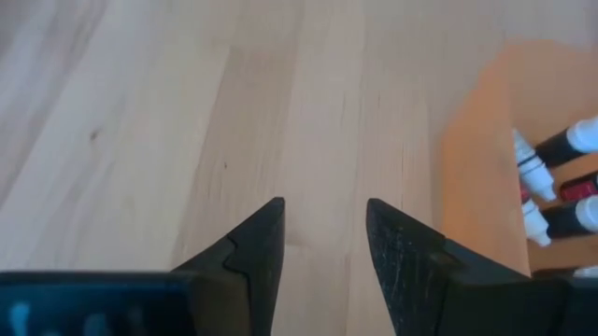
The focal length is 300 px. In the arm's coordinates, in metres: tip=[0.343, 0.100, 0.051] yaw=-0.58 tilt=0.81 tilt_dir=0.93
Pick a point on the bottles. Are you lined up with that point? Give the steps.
Bottles: pixel (553, 148)
Going straight down, the gripper lands at: (311, 249)
Gap right in the image ~ 0.148 m
Gap up in the image ~ 0.061 m
Image right, in the arm's axes = (cos(yaw), sin(yaw)) = (cos(-0.58), sin(-0.58)) = (0.836, -0.548)
Image up, in the arm's axes = (-sin(yaw), cos(yaw)) = (0.548, 0.836)
Move = gap right * image right + gap up * image up = 0.148 * (0.836, -0.548) + 0.061 * (0.548, 0.836) = (0.157, -0.030) m
New position = tip + move = (0.343, 0.100) + (0.157, -0.030) = (0.500, 0.070) m
Distance to move = sqrt(0.157**2 + (-0.030)**2) = 0.160 m
Lined up (within 0.02 m)? 0.160 >= 0.02, so no
